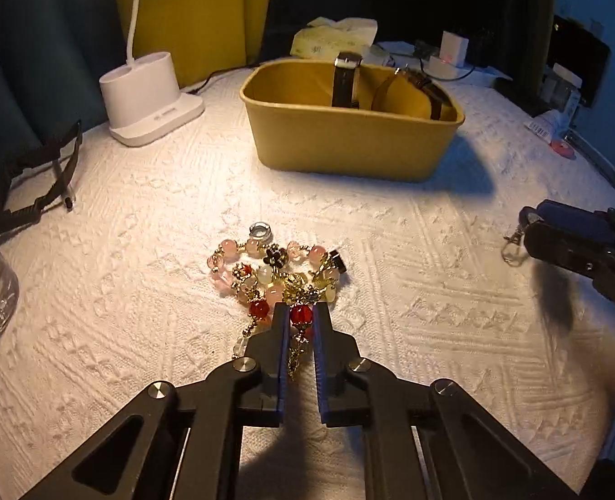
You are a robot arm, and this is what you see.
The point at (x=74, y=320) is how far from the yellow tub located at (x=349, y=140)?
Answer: 20.6 centimetres
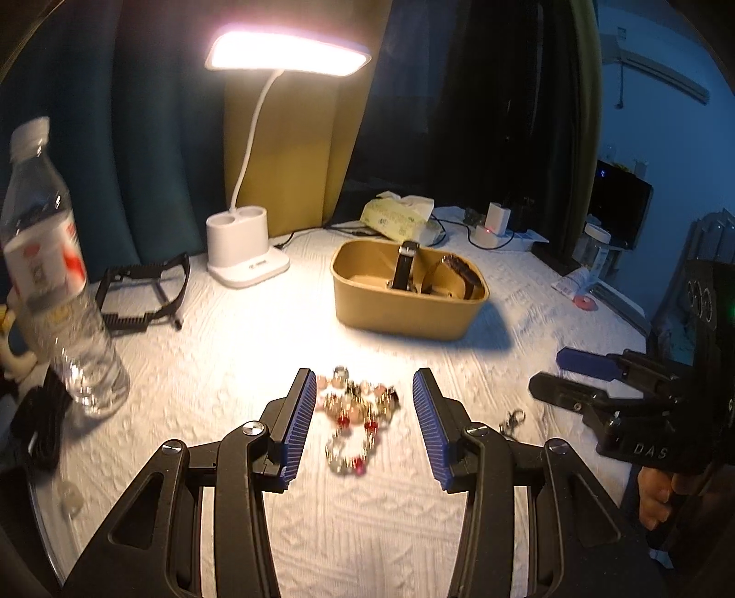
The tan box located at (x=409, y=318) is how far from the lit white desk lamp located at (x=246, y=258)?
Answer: 23.4 centimetres
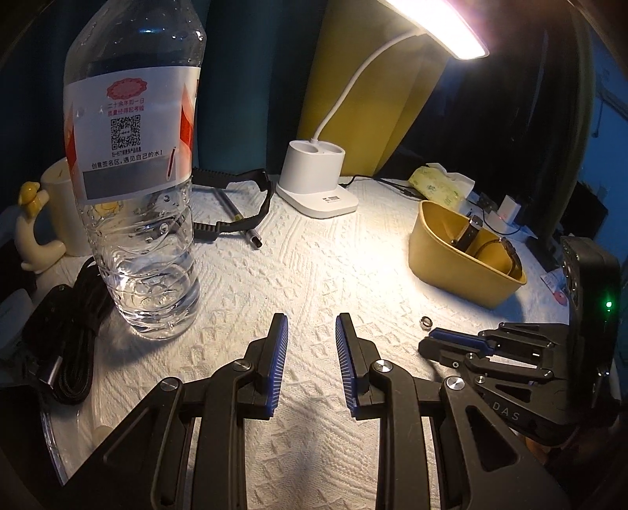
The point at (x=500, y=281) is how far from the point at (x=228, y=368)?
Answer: 27.0 centimetres
